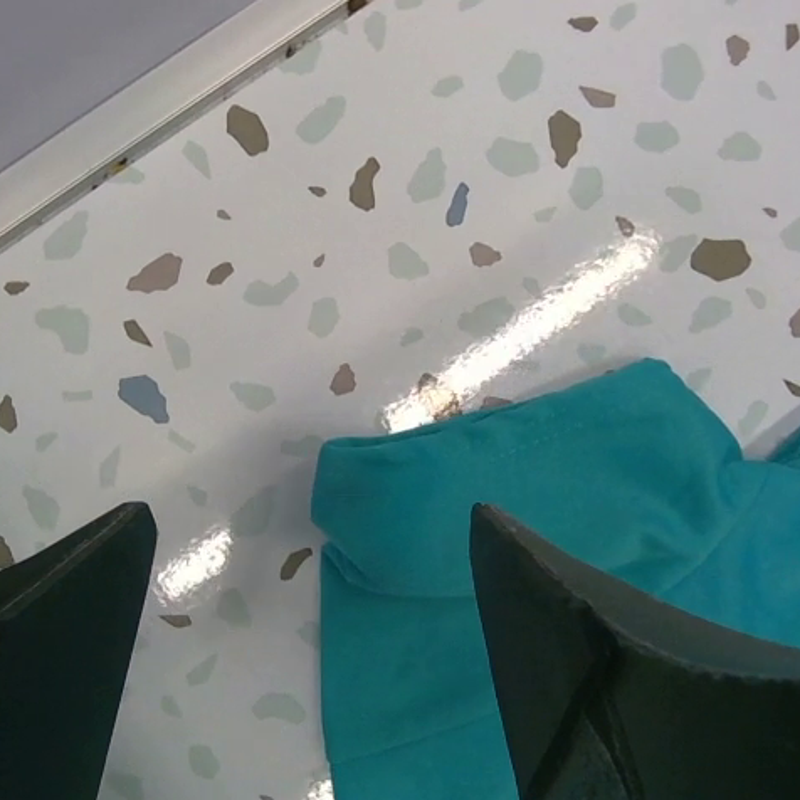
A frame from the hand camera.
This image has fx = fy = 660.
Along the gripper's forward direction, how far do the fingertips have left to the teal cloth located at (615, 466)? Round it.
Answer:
About 5 cm along the axis.
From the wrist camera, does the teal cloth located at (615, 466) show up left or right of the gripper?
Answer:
The answer is right.
